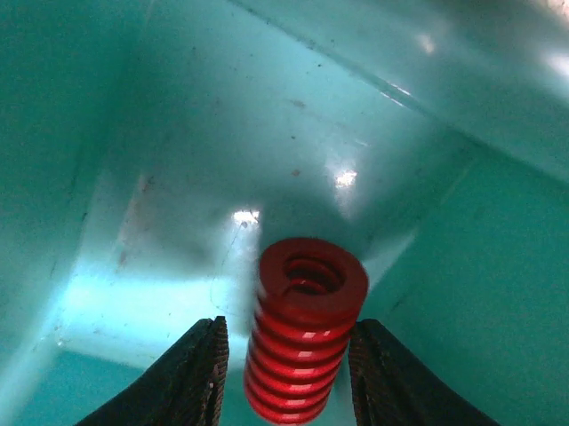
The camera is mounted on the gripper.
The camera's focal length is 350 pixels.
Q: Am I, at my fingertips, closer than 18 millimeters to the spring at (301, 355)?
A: yes
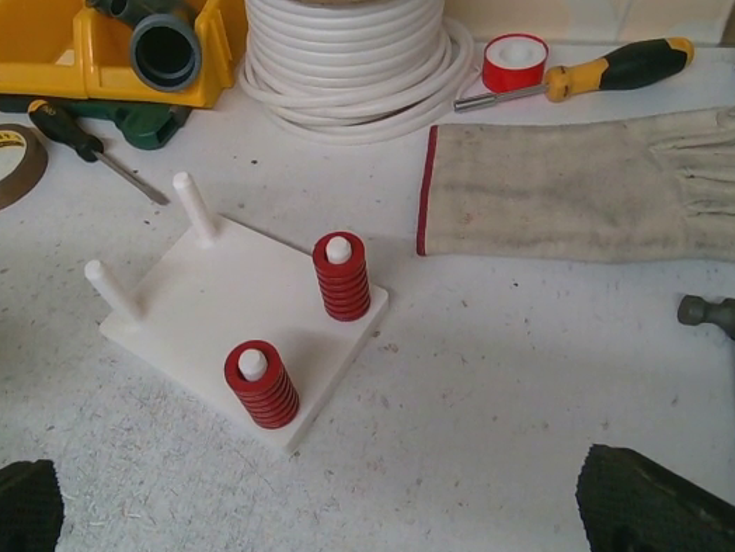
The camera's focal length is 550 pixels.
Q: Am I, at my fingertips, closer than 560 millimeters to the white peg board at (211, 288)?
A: yes
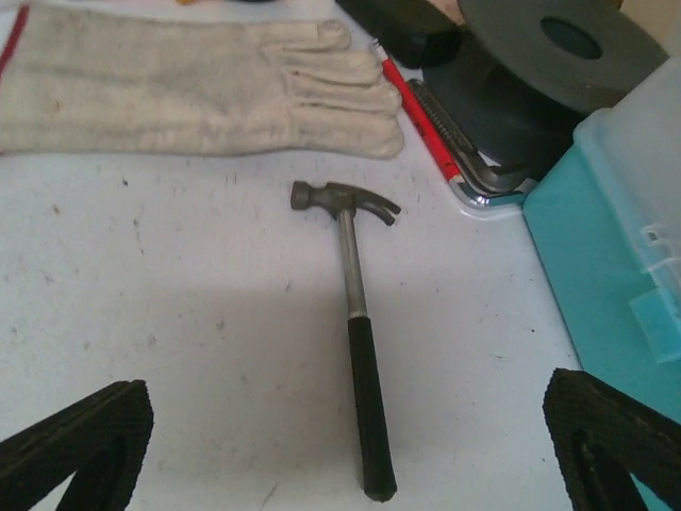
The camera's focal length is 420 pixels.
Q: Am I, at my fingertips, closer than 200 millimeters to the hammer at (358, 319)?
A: yes
